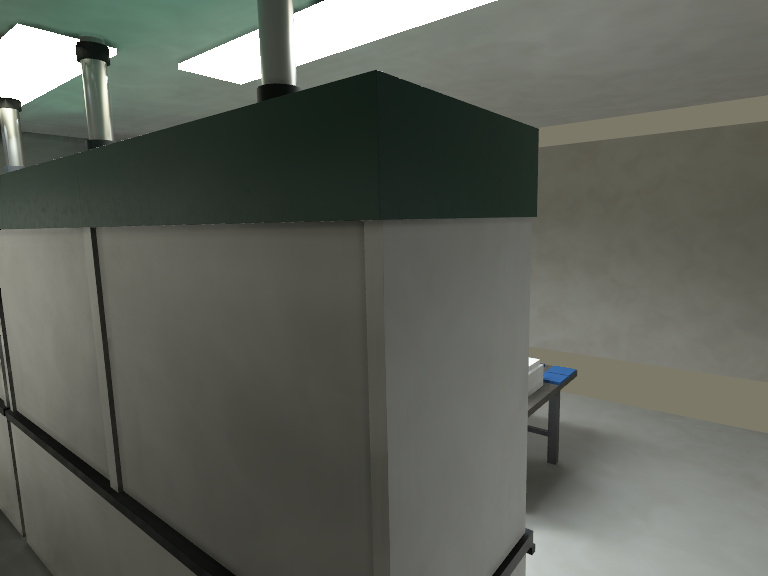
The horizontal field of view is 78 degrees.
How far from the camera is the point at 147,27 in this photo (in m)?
2.375

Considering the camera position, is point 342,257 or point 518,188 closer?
point 342,257

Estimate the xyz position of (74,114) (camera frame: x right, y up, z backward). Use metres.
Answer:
(-2.699, 1.513, -4.155)

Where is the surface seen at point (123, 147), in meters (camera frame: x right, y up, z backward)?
(-0.856, 0.462, -1.567)

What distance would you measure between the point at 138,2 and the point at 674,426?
5283 mm

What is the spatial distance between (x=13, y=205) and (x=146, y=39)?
3.579 feet

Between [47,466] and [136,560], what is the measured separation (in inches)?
41.12

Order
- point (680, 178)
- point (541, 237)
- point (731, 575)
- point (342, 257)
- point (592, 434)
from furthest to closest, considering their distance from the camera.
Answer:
point (541, 237) > point (680, 178) > point (592, 434) > point (731, 575) > point (342, 257)

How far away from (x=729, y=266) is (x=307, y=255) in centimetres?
641.6

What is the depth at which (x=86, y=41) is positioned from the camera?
2.453 m

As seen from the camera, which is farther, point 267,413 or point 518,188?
point 518,188

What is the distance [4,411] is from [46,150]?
10.475 ft

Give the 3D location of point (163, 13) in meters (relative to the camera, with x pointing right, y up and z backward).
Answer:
(-1.029, 1.281, -2.223)

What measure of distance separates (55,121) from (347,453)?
481.7 cm

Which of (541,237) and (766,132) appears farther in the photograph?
(541,237)

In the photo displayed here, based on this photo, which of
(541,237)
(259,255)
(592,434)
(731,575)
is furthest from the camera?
(541,237)

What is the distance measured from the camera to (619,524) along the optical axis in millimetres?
3146

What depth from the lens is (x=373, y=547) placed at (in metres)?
1.086

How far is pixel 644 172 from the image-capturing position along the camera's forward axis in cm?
625.0

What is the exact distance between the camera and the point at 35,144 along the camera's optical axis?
16.136 feet

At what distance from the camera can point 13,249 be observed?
2.601 m

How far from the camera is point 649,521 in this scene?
3.169 metres

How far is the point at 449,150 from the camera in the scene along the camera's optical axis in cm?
111.5
